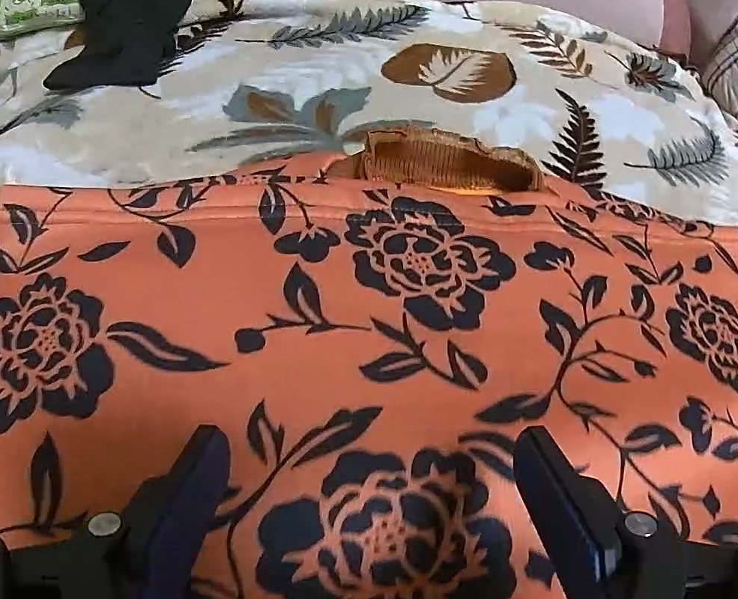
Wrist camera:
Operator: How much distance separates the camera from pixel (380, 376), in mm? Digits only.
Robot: 162
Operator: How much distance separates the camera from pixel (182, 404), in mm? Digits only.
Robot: 144
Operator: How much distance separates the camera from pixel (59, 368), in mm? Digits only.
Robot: 144
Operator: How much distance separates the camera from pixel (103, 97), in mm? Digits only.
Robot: 304
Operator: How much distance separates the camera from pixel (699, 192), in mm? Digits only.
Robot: 337
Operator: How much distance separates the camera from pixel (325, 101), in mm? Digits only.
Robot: 334
